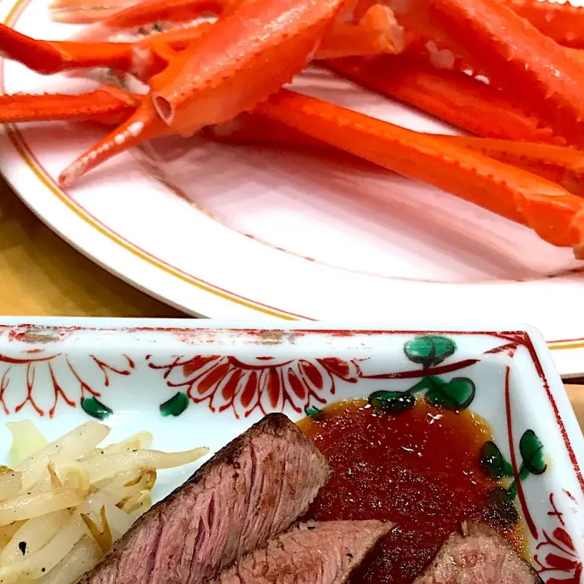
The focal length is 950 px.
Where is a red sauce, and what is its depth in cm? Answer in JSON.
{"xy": [404, 480], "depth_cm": 21.8}
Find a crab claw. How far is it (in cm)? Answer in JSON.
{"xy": [225, 70], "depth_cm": 26.1}
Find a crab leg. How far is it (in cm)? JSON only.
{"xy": [503, 150], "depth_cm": 27.3}
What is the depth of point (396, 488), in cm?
21.7
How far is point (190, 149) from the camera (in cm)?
30.1
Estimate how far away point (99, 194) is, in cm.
27.1
